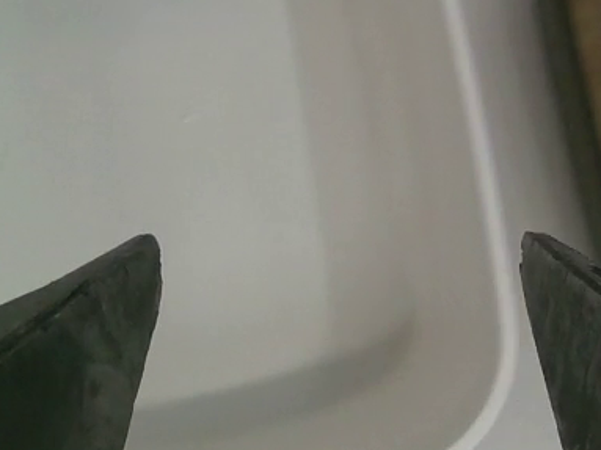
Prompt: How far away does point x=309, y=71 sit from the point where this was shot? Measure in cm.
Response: Roughly 42.0 centimeters.

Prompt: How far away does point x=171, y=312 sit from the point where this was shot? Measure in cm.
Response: Roughly 39.9 centimeters.

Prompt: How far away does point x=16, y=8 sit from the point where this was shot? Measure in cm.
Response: Roughly 41.0 centimeters.

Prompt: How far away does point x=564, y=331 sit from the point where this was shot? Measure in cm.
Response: Roughly 11.8 centimeters.

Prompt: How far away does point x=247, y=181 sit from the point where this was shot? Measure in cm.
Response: Roughly 41.0 centimeters.

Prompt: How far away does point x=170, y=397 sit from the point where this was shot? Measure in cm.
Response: Roughly 39.4 centimeters.

